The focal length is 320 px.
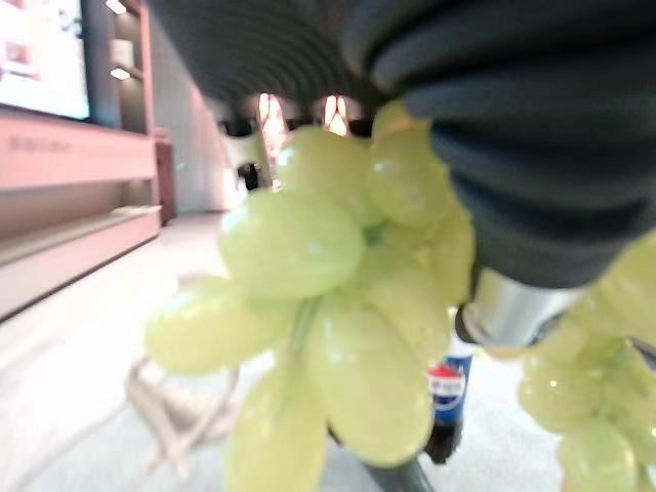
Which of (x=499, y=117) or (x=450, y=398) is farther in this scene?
(x=450, y=398)

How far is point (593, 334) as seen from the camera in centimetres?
9.2

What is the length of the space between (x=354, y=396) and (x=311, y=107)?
0.277ft

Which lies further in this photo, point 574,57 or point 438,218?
point 438,218

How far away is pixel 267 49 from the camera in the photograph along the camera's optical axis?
0.229 feet

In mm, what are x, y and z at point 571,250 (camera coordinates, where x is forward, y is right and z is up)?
(53, 39, 2)

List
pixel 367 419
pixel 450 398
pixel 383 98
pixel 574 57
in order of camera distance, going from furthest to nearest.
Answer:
pixel 450 398 → pixel 383 98 → pixel 367 419 → pixel 574 57

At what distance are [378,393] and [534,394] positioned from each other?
0.079 metres

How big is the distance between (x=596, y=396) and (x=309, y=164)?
121 millimetres

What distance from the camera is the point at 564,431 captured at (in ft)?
0.369

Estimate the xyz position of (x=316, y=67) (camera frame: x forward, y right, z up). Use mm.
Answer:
(75, -5, 46)

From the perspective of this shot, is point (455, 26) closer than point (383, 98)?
Yes

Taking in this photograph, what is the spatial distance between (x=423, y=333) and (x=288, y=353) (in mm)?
37

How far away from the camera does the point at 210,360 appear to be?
8.2cm

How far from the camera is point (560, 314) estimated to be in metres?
0.070

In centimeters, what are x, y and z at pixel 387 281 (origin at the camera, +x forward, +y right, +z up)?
(8.4, 1.4, -0.5)

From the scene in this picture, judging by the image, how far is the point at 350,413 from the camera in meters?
0.070

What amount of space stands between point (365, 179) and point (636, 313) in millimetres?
77

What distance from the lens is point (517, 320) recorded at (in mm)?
73

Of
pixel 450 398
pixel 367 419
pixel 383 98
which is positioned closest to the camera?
pixel 367 419

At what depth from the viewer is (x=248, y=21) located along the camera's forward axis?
0.061m

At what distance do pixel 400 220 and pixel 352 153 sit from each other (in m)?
0.025

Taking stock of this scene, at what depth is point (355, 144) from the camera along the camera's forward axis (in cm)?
9.5
